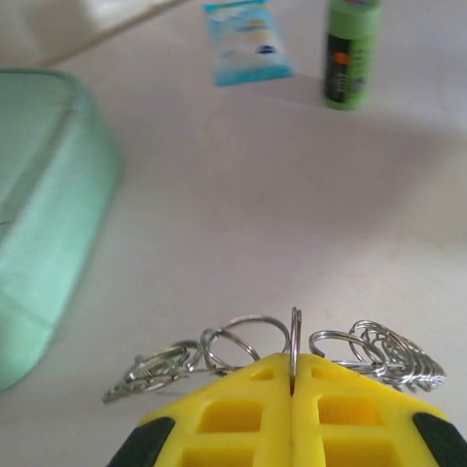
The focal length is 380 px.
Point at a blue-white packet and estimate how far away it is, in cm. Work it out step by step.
Location: (249, 49)
Edges: (213, 45), (279, 36)
Apparent size = √((279 − 213)² + (45 − 36)²) = 67 px
Physical size ≈ 8.6 cm
Depth = focal length × physical size / apparent size = 380 × 8.6 / 67 = 48.8 cm
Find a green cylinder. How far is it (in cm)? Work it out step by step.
Location: (352, 19)
Edges: (326, 53), (373, 55)
Apparent size = √((373 − 326)² + (55 − 53)²) = 47 px
Physical size ≈ 4.7 cm
Depth = focal length × physical size / apparent size = 380 × 4.7 / 47 = 38.0 cm
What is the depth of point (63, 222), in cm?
28.8
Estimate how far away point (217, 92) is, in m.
0.45
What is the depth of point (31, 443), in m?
0.25
